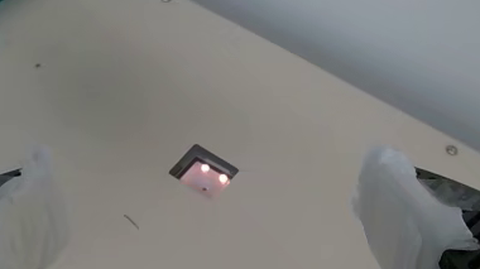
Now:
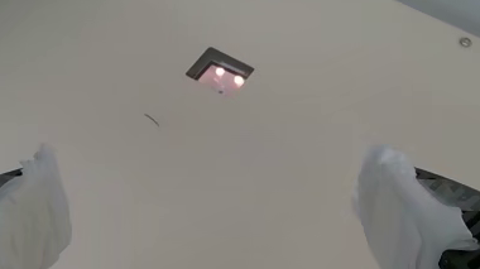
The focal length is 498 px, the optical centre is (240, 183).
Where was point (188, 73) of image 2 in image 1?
[172, 172]
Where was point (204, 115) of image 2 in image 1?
[185, 218]
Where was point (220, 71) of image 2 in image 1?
[205, 167]
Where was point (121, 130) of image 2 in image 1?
[99, 231]
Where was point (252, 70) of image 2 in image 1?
[236, 170]
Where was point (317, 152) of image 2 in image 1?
[299, 264]
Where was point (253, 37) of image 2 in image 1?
[240, 135]
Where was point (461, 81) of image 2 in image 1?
hidden
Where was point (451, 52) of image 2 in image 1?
[438, 160]
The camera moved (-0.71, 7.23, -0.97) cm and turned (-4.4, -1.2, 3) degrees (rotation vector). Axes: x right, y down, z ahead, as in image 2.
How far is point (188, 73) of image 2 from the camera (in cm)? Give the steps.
Same point in image 1: (172, 172)
Lens distortion: small
With the camera's turn undone = (172, 172) rotated by (4.4, 1.2, -3) degrees = (181, 137)
Disparity in y = 137 - 73 = 64 px
Pixels from centre = 137 - 183 = -46 px
Depth = (focal length × move down - pixels from centre × move ahead) / disparity = (498 × 7.23 - (-46) × (-0.97)) / 64 = (3600.54 - 44.62) / 64 = 3555.92 / 64 = 55.6 cm
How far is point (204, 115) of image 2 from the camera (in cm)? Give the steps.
Same point in image 1: (185, 218)
Lens distortion: small
With the camera's turn undone = (185, 218) rotated by (4.4, 1.2, -3) degrees = (197, 182)
Disparity in y = 182 - 115 = 67 px
Pixels from centre = 182 - 183 = -1 px
Depth = (focal length × move down - pixels from centre × move ahead) / disparity = (498 × 7.23 - (-1) × (-0.97)) / 67 = (3600.54 - 0.97) / 67 = 3599.57 / 67 = 53.7 cm
